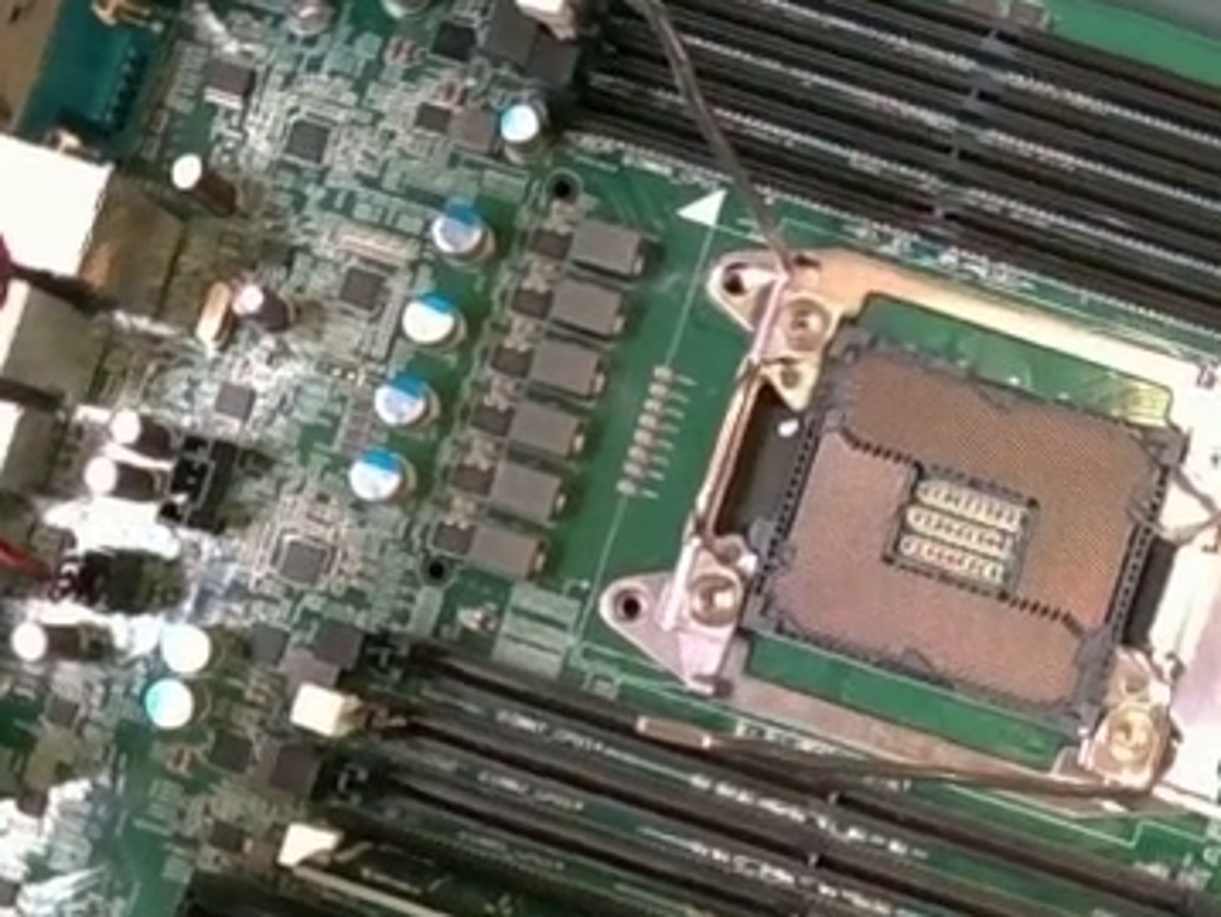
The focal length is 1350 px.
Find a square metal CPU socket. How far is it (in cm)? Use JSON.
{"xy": [966, 526], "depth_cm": 21.9}
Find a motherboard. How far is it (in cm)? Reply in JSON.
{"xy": [1103, 635], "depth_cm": 21.6}
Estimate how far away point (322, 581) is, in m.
0.22
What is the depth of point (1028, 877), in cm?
21.4
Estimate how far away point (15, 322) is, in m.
0.20
